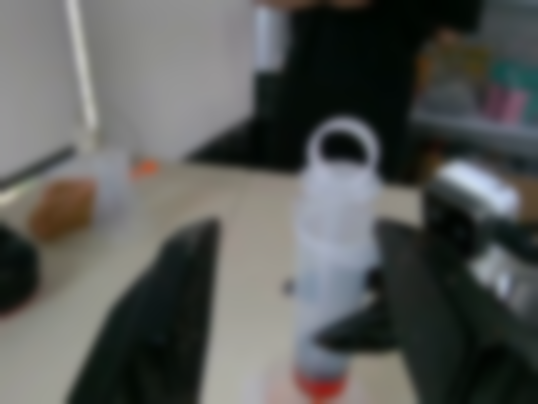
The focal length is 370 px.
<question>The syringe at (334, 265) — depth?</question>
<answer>18.5 cm</answer>
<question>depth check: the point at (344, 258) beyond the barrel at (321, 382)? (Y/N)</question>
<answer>N</answer>
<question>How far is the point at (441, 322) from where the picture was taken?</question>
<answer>6.8 cm</answer>
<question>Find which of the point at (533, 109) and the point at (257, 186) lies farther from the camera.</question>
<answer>the point at (533, 109)</answer>
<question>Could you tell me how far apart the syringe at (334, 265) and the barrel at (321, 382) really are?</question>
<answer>8.9 cm</answer>
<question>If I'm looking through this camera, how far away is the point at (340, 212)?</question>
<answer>17.5 cm</answer>
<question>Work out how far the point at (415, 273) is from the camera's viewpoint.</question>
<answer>8.0 cm</answer>
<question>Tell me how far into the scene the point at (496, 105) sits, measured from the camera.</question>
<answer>158.7 cm</answer>
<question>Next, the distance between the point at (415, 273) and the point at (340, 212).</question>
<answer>9.6 cm</answer>
